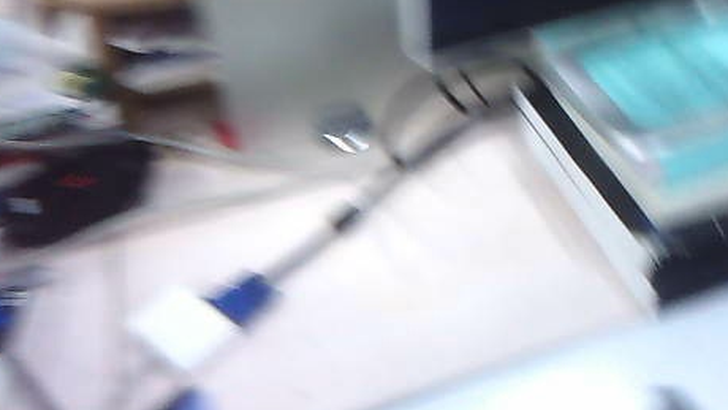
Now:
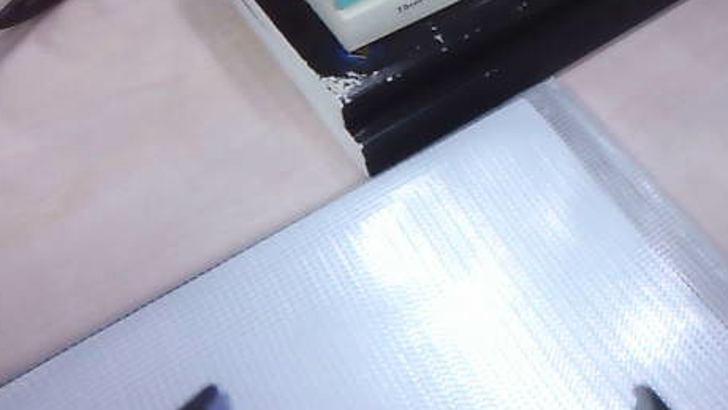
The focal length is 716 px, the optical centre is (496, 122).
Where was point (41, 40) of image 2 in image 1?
[426, 181]
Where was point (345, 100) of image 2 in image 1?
[656, 262]
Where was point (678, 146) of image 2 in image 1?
out of view
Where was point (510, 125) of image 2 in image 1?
out of view
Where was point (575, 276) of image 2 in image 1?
out of view
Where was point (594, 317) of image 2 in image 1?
out of view
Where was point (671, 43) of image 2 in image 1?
out of view
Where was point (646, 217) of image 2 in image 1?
out of view
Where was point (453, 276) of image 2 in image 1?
[717, 406]
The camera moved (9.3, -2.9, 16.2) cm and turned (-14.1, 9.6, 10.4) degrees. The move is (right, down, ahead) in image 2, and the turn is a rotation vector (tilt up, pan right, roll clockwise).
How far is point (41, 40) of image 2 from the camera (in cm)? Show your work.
Match in image 1: (426, 181)
Lens distortion: small
With the camera's turn undone = (426, 181) rotated by (14.1, -9.6, -10.4) degrees = (297, 27)
Disparity in x = 297 − 41 = 256 px
Pixels from centre = 297 − 496 = -199 px
Depth = (focal length × move right − pixels from centre × move ahead) ÷ disparity = (716 × 9.3 − (-199) × 16.2) ÷ 256 = (6658.8 − (-3223.8)) ÷ 256 = 9882.6 ÷ 256 = 38.6 cm
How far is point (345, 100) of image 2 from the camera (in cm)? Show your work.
Match in image 1: (656, 262)
Lens distortion: small
With the camera's turn undone = (656, 262) rotated by (14.1, -9.6, -10.4) degrees = (538, 64)
Disparity in x = 538 − 345 = 193 px
Pixels from centre = 538 − 496 = 42 px
Depth = (focal length × move right − pixels from centre × move ahead) ÷ disparity = (716 × 9.3 − 42 × 16.2) ÷ 193 = (6658.8 − 680.4) ÷ 193 = 5978.4 ÷ 193 = 31.0 cm
